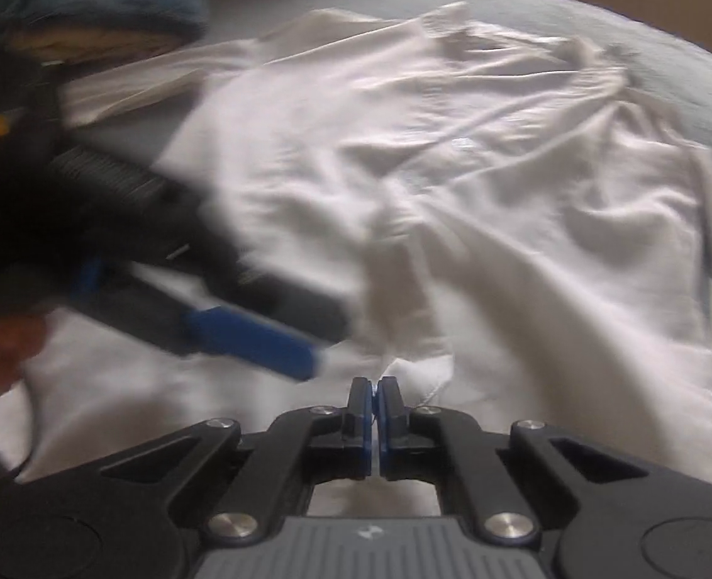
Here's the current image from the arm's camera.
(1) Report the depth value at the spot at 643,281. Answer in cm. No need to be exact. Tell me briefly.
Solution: The distance between the lens and the spot at 643,281 is 25 cm.
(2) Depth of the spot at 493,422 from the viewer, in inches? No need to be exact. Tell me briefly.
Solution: The distance between the lens and the spot at 493,422 is 8 in.
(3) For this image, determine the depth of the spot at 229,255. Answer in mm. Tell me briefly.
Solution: Measured from the camera, the spot at 229,255 is 143 mm away.
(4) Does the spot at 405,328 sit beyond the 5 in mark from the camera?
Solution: Yes
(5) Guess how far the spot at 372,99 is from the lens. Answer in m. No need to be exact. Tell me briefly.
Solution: From where the picture was taken, the spot at 372,99 is about 0.42 m away.
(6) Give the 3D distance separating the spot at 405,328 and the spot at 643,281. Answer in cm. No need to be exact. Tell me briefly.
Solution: The distance from the spot at 405,328 to the spot at 643,281 is 15 cm.
